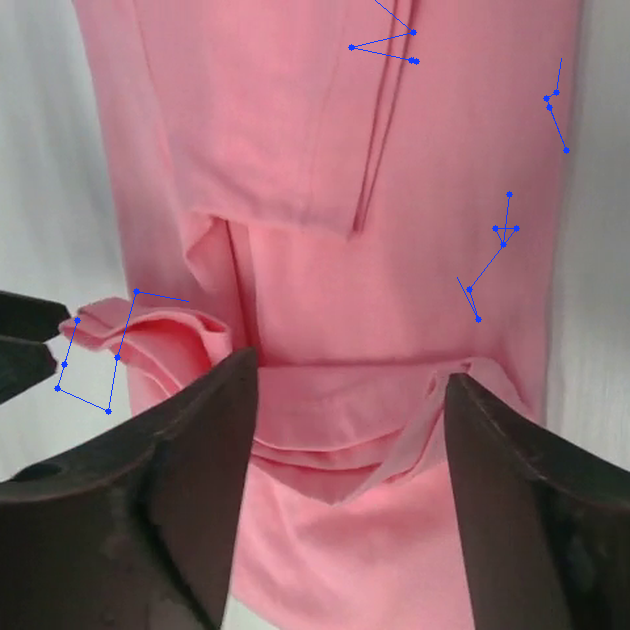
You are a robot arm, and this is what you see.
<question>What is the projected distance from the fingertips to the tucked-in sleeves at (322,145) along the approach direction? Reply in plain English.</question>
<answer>In the pointing direction, the distance still to close between the jaws and the tucked-in sleeves at (322,145) is 9.3 centimetres.</answer>
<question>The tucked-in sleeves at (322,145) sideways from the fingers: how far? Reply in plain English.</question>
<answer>The lateral move that lines the hand up with the tucked-in sleeves at (322,145) is 0.9 centimetres to the left.</answer>
